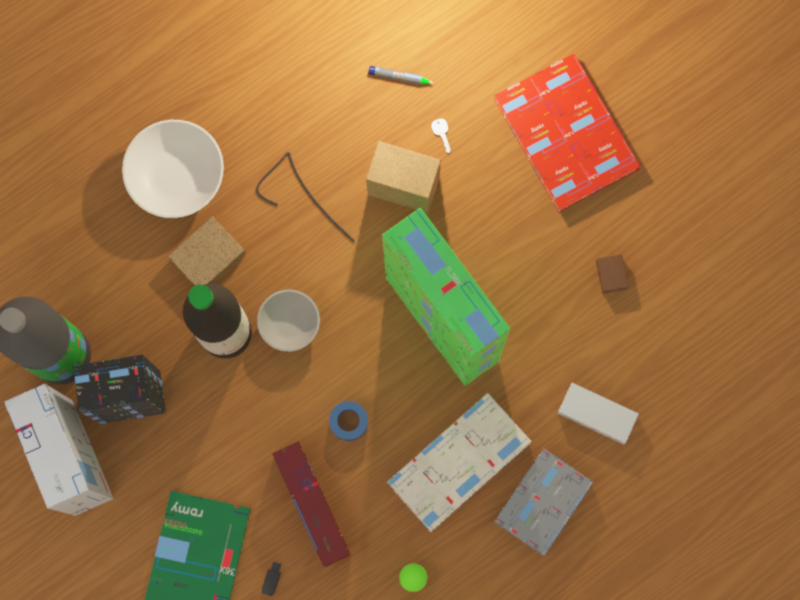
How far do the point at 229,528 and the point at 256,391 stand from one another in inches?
7.89

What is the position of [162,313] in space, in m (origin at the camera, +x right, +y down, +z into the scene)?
(-0.346, 0.020, 2.494)

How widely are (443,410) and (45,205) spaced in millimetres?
661

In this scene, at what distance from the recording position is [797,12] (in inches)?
101.01

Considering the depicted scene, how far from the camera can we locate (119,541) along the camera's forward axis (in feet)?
7.992

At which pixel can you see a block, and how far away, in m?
(612, 273), 2.478 m

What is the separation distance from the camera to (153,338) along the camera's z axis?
2.487 meters

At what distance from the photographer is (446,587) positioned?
242.0cm

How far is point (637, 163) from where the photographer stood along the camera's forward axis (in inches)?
98.68

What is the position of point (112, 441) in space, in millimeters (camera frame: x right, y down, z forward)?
(-414, 204, 2461)

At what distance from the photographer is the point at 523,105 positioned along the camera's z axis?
99.36 inches

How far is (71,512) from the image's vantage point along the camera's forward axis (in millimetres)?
2393

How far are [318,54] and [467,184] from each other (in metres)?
0.299

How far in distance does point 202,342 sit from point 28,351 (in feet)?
0.810

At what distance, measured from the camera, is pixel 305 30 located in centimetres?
256.8

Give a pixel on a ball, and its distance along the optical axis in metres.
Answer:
[413, 577], 2.384 metres

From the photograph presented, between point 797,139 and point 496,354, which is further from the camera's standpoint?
point 797,139
